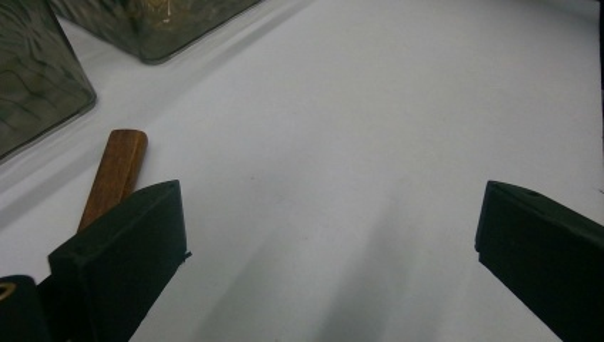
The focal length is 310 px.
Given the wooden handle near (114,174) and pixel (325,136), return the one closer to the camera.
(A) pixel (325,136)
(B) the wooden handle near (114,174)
(B) the wooden handle near (114,174)

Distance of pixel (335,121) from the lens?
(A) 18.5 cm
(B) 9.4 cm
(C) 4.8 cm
(A) 18.5 cm

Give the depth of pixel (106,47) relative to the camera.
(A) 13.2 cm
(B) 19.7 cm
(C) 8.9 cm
(B) 19.7 cm

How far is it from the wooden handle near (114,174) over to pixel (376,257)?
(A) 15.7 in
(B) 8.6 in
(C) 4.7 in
(C) 4.7 in

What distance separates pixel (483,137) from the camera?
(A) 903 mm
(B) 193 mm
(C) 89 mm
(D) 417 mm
(B) 193 mm

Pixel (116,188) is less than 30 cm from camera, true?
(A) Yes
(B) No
(A) Yes

